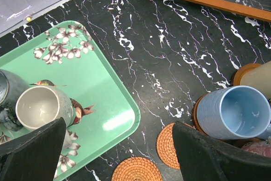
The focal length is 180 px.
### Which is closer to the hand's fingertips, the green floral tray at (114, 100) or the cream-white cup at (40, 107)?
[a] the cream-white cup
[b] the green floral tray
[b]

